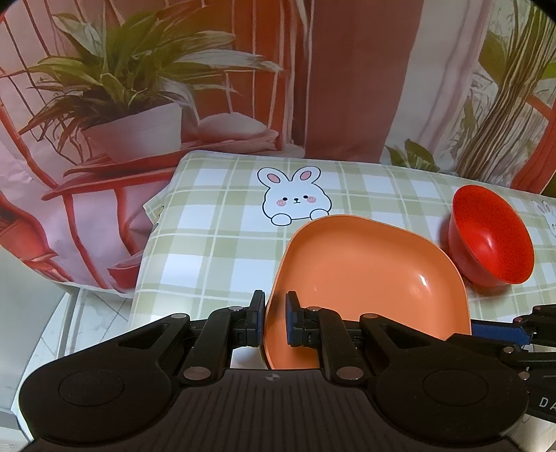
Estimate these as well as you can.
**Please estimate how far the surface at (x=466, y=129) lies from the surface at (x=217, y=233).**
37 cm

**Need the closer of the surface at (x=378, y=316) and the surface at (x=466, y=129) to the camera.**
The surface at (x=378, y=316)

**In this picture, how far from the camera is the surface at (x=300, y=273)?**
19 cm

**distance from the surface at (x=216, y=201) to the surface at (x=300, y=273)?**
14 cm

